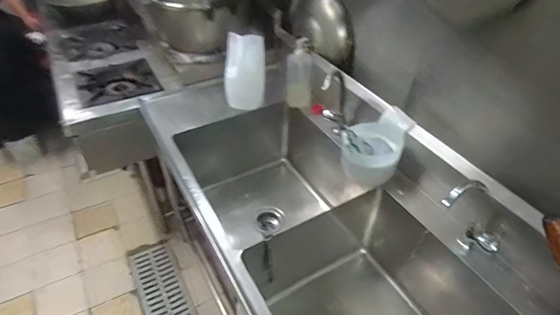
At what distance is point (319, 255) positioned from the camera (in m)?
1.167

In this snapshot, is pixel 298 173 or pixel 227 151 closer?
pixel 227 151

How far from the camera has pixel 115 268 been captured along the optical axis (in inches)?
76.53

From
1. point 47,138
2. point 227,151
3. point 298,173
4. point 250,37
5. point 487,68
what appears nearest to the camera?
point 487,68

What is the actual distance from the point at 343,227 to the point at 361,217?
6.4 centimetres

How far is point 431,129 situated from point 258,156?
2.492 feet

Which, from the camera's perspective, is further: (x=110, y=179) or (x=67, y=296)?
(x=110, y=179)

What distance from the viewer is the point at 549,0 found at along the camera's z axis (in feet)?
2.732

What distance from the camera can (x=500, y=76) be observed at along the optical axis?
3.047 ft

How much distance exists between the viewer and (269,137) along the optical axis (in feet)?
5.094

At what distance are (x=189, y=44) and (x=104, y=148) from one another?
1.873 feet

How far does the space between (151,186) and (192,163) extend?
2.420 ft

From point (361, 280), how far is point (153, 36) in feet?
4.617

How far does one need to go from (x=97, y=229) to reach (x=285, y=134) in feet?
4.510

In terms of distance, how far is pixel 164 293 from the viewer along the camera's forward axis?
6.039 ft

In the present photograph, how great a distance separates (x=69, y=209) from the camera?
7.581 feet

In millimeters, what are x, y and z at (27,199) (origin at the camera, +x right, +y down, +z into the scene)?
(-1673, 281, 2413)

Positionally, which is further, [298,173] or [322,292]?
[298,173]

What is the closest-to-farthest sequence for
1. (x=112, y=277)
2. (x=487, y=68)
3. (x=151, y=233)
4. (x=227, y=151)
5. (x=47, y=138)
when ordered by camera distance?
(x=487, y=68) → (x=227, y=151) → (x=112, y=277) → (x=151, y=233) → (x=47, y=138)

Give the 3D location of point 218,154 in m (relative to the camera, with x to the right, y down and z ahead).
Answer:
(-0.249, -0.014, 1.478)

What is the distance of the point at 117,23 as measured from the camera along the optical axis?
2206 mm

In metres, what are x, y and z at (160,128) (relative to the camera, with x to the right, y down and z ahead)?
(-0.440, -0.108, 1.340)

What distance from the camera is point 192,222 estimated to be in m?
2.073
